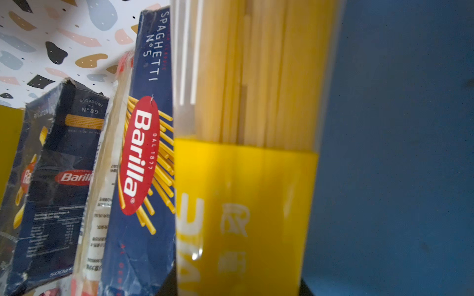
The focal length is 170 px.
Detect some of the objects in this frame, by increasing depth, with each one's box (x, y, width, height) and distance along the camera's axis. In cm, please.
blue spaghetti box: [98, 7, 77, 289], 10.8 cm
clear plastic noodle package: [71, 52, 63, 244], 13.8 cm

